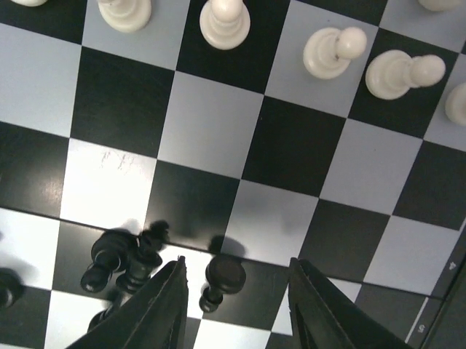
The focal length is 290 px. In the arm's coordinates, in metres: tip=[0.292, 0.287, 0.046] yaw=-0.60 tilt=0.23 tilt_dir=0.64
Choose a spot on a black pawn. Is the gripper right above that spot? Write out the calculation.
Black pawn: pixel (222, 278)
Going straight down, the gripper lands at: (234, 247)
Offset right in the picture: about -0.005 m
Offset up in the picture: about -0.007 m
Picture right, in the arm's axes = (cos(yaw), sin(yaw)) = (cos(-0.60), sin(-0.60)) = (0.825, -0.565)
Picture up, in the arm's axes = (-sin(yaw), cos(yaw)) = (0.565, 0.825)
Move = offset right * picture right + offset up * picture up = -0.005 * (0.825, -0.565) + (-0.007) * (0.565, 0.825) = (-0.008, -0.003) m
New position = tip + move = (0.292, 0.287) + (-0.008, -0.003) = (0.284, 0.284) m
Distance to move = sqrt((-0.008)^2 + (-0.003)^2) = 0.009 m
Lined up (within 0.02 m)? 0.009 < 0.02, so yes
